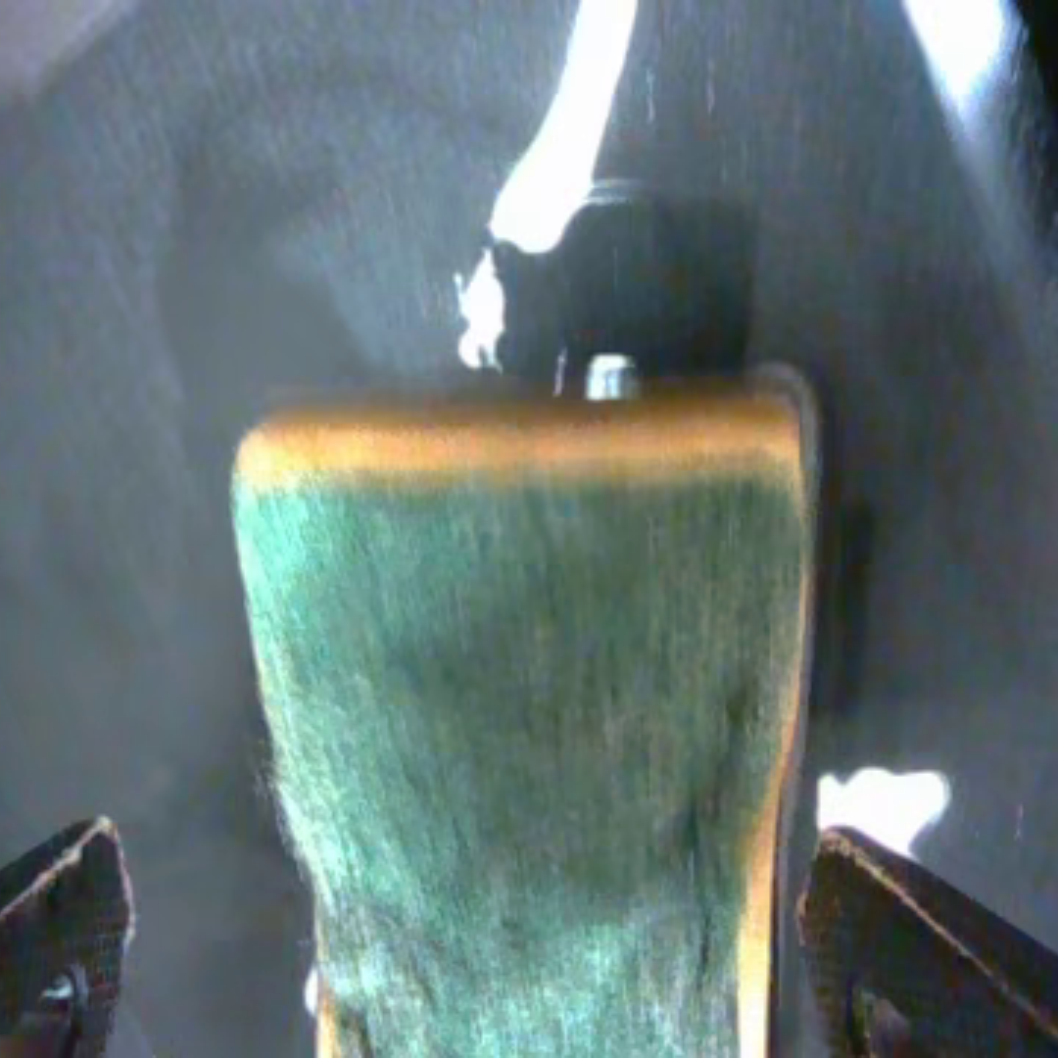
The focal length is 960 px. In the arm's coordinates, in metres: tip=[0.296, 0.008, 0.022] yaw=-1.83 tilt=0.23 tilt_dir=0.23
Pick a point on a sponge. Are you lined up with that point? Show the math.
Sponge: pixel (530, 677)
Spot straight below the gripper: (463, 854)
Error right in the image ~ 0.006 m
Error up in the image ~ 0.019 m
Image right, in the arm's axes = (cos(yaw), sin(yaw)) = (cos(-1.83), sin(-1.83)) = (-0.256, -0.967)
Image up, in the arm's axes = (-sin(yaw), cos(yaw)) = (0.967, -0.256)
Move = error right * image right + error up * image up = 0.006 * (-0.256, -0.967) + 0.019 * (0.967, -0.256) = (0.017, -0.011) m
Goal = tip + move = (0.296, 0.008) + (0.017, -0.011) = (0.313, -0.003) m
Length of the move = sqrt(0.017**2 + (-0.011)**2) = 0.02025 m
Lined up (within 0.02 m)? 0.02025 >= 0.02, so no
